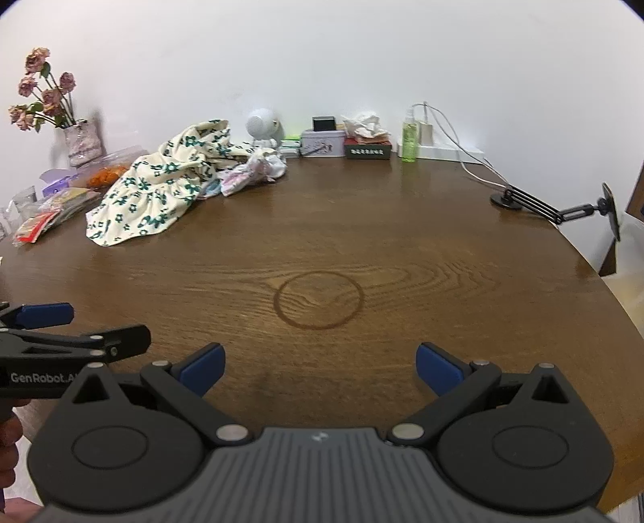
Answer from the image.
In terms of distance to the camera, between pixel 212,162 and pixel 522,161 the larger belongs to pixel 522,161.
In this image, the depth of pixel 255,346 is roughly 237 millimetres.
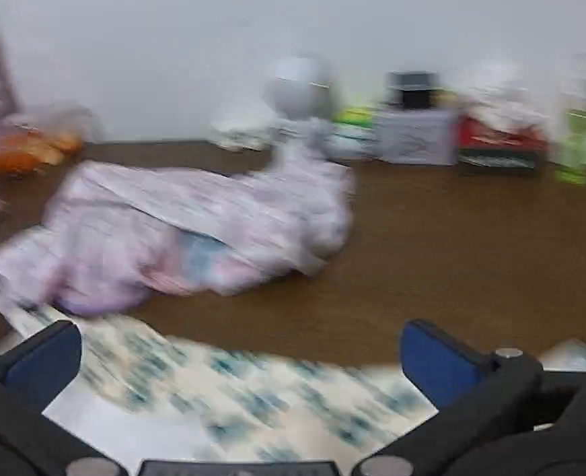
In terms of distance to the camera, between pixel 45,386 and pixel 205,66 the larger belongs to pixel 205,66.
In this image, the depth of pixel 504,163 is roughly 552 millimetres.
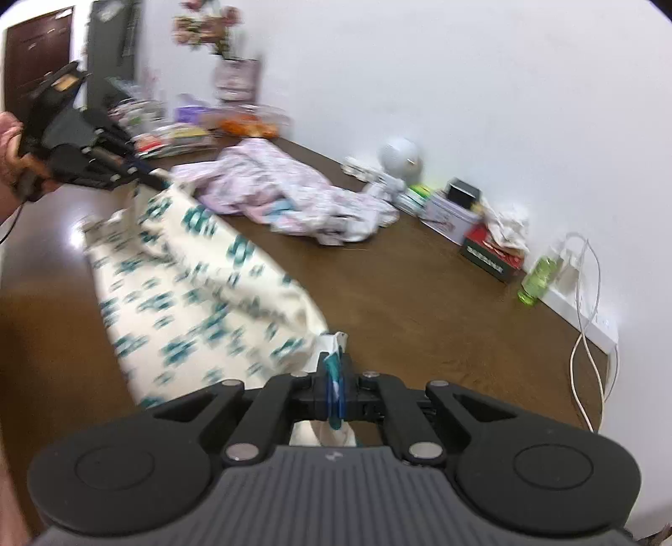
In terms of distance to the camera, between pixel 515,249 and pixel 240,107 the larger belongs to pixel 240,107.
In this image, the depth of pixel 224,88 is roughly 864 millimetres.
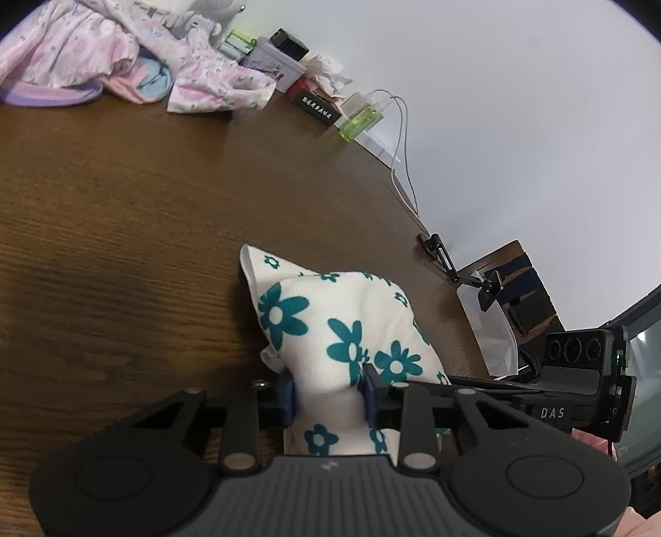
In terms of distance to the camera, between pixel 543,376 and pixel 272,396 the larger belongs to pixel 543,376.
In this image, the depth of pixel 506,286 is roughly 888 millimetres.
